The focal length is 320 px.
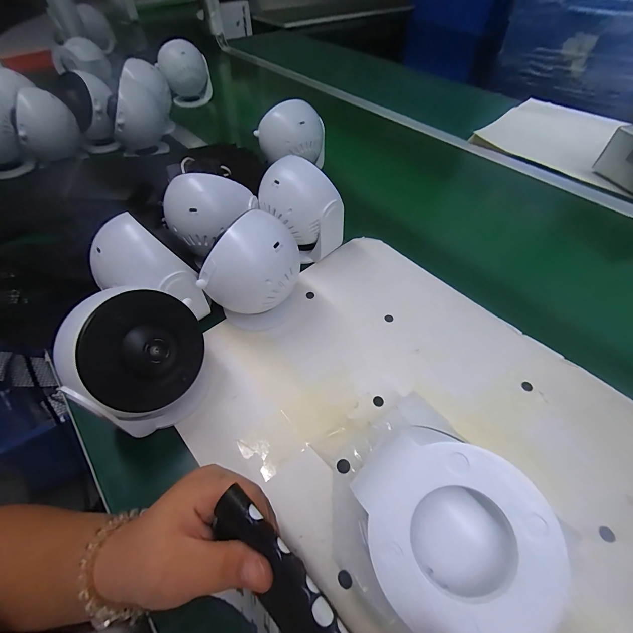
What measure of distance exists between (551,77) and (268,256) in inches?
41.49

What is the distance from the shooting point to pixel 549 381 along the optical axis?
33.1cm

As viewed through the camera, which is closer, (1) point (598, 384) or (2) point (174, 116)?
(1) point (598, 384)

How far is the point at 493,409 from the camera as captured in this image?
31.3 cm

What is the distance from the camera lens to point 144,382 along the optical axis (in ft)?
0.84

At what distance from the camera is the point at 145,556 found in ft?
0.57

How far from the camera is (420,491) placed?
16.0 centimetres

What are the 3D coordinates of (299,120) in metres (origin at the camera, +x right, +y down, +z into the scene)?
(-0.026, -0.302, 0.491)

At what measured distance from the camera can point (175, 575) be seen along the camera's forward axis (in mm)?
166

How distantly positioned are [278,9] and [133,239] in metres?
1.97

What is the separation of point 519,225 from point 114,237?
3.473ft

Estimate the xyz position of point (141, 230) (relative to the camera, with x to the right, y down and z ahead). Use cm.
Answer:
(-16.5, -8.1, 30.1)

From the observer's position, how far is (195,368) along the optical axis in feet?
0.95

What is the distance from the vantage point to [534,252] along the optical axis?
39.27 inches

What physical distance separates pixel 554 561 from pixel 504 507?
0.086 ft

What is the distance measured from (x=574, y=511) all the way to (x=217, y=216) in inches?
16.90

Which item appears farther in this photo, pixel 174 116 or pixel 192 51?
pixel 174 116

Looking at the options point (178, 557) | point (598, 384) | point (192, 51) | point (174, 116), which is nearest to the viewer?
point (178, 557)

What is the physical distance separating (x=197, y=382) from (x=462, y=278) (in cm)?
102.8

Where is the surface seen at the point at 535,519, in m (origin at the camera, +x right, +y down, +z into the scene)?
(0.102, 0.094, 0.148)

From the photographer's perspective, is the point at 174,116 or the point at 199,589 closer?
the point at 199,589

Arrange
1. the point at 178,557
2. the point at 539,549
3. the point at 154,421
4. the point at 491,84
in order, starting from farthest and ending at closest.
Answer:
the point at 491,84 > the point at 154,421 > the point at 178,557 > the point at 539,549

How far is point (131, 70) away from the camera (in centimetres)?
60.0
